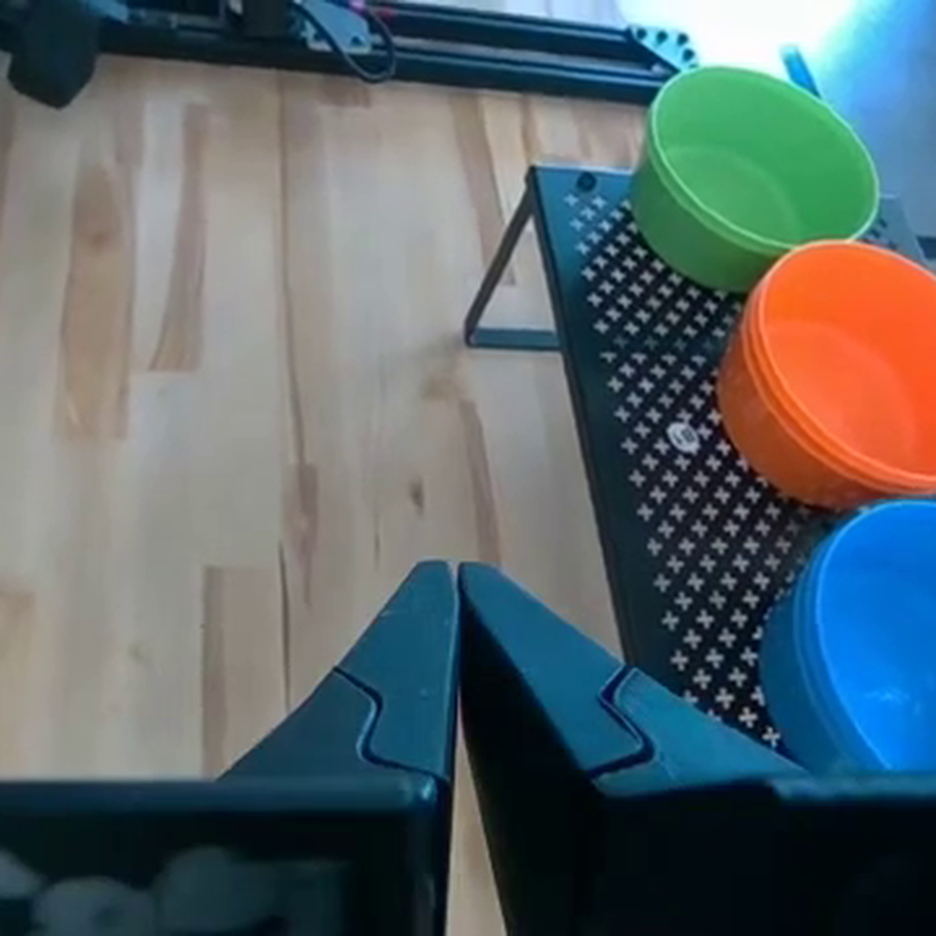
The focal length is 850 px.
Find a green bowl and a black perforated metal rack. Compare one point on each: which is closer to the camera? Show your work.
Green bowl: at (752, 183), depth ≈ 45.2 cm
Black perforated metal rack: at (705, 542), depth ≈ 36.6 cm
Depths: 36.6 < 45.2
Closer: black perforated metal rack
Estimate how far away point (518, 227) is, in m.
0.48
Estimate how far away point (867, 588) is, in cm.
33.9
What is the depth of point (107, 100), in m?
0.61
